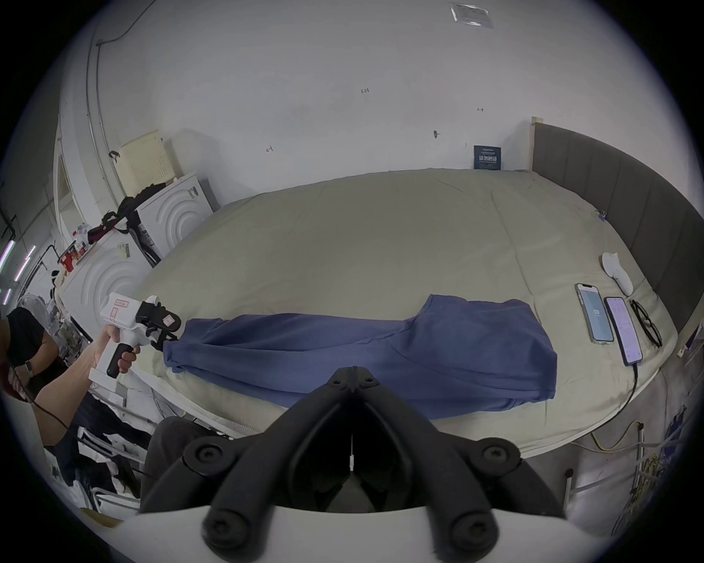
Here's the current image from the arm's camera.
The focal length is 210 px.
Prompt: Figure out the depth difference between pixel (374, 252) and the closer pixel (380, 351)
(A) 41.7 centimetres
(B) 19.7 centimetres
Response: B

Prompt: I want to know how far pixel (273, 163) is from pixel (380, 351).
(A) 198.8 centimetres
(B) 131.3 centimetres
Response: B

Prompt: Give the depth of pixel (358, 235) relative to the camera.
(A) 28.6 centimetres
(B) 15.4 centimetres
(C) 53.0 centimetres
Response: C

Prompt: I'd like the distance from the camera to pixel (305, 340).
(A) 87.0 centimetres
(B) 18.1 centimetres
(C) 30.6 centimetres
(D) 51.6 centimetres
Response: C

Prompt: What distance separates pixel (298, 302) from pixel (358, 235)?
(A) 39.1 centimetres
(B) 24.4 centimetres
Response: B

